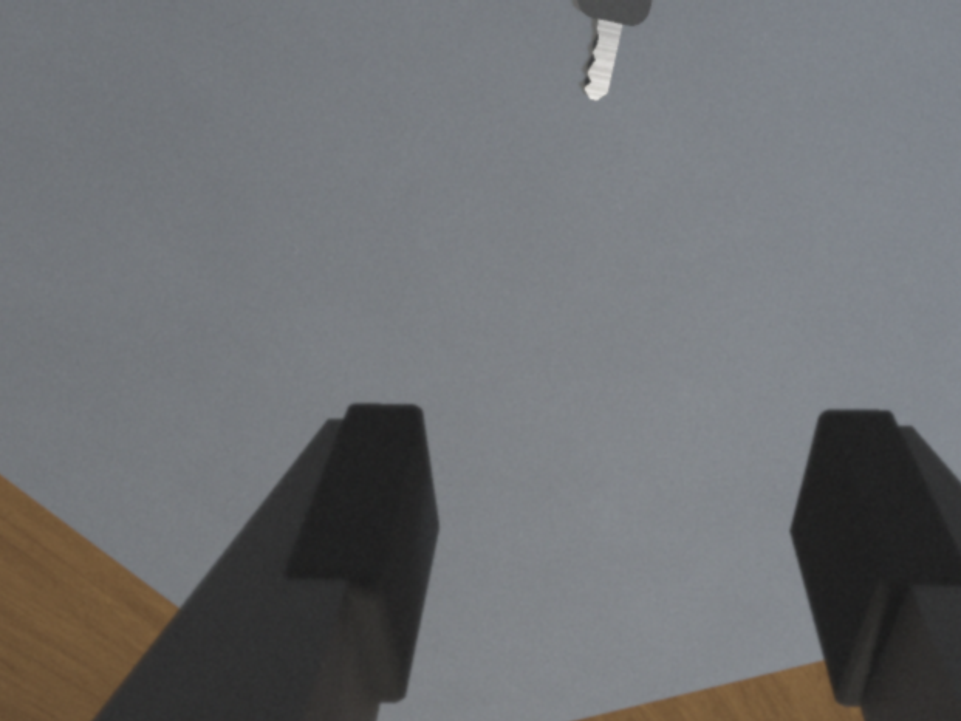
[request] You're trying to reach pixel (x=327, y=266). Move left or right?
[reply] left
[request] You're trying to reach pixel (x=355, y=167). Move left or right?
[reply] left
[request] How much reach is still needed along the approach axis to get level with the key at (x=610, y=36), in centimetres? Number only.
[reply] 20.2
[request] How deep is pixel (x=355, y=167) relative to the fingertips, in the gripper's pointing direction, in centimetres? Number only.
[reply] 20.5
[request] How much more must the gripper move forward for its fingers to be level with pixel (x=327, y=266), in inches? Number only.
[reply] 8.1
